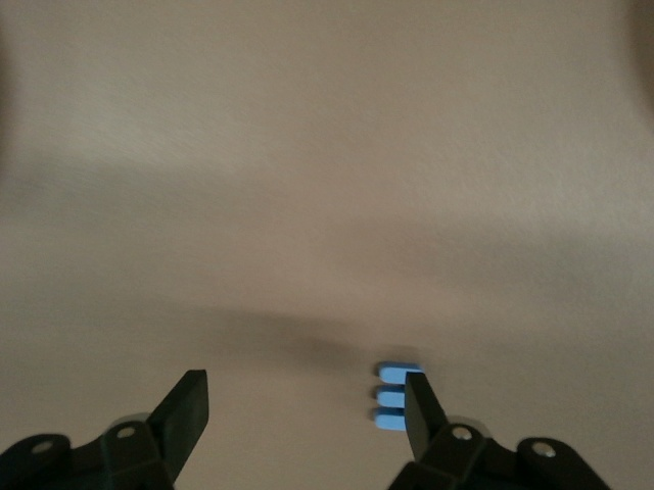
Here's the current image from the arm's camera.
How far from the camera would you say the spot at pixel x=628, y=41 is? 19.1 cm
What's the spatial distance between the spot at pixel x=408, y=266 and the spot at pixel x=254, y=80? 12.4 cm
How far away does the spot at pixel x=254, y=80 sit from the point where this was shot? 19.8 cm
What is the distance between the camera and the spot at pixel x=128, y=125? 20.3 cm
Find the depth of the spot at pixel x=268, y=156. 20.3 cm
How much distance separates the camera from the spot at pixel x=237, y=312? 21.6 cm
